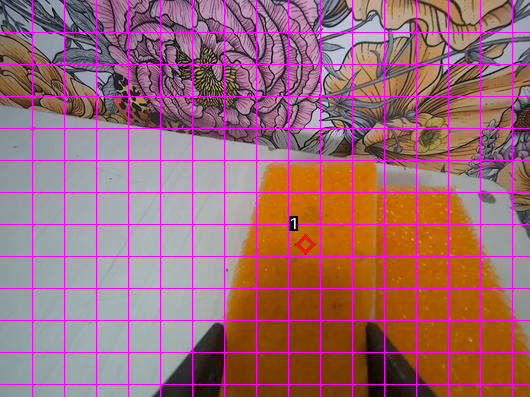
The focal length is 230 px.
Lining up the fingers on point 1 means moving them 7 mm right and 22 mm up.
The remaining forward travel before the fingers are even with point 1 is 29 mm.
